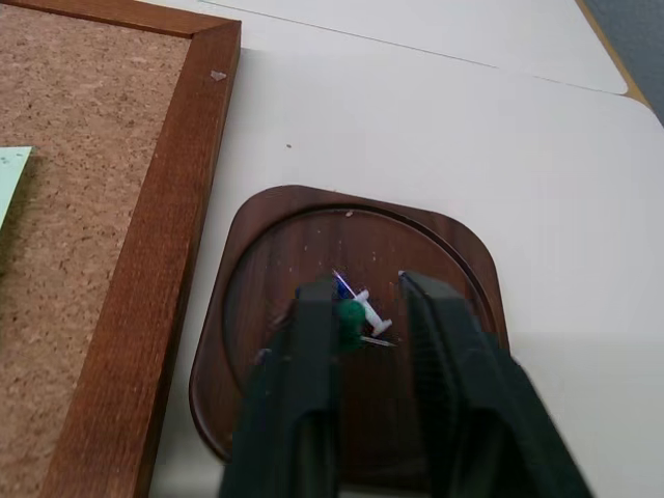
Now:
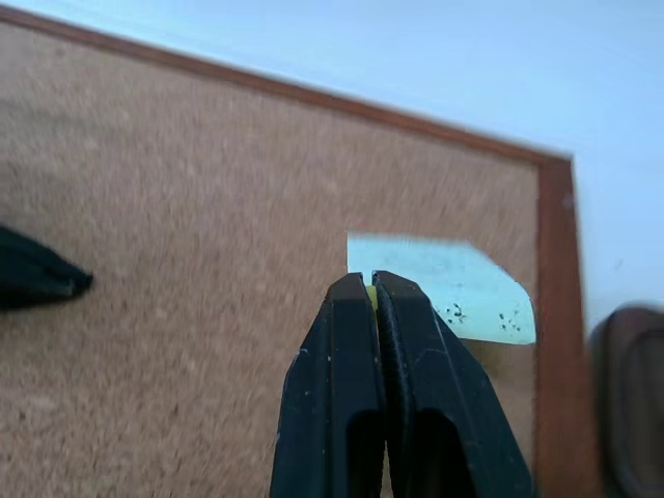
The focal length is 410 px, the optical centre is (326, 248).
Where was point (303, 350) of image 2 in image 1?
on the gripper
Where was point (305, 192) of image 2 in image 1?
out of view
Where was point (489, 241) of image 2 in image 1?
[90, 138]
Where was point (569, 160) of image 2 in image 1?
[234, 25]
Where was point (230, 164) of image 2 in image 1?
out of view
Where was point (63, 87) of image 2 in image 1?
out of view
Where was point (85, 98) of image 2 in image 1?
out of view
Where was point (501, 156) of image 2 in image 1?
[145, 27]
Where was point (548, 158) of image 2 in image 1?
[208, 24]
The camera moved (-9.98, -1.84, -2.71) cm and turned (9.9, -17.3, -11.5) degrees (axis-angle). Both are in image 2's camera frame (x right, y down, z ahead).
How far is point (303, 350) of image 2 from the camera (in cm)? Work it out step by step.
Same point in image 1: it moves with the camera, so can't triangulate
Depth by eye ≈ 7.2 cm
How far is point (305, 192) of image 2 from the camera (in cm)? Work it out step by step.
Same point in image 1: out of view, so can't triangulate
Depth by eye ≈ 19.0 cm
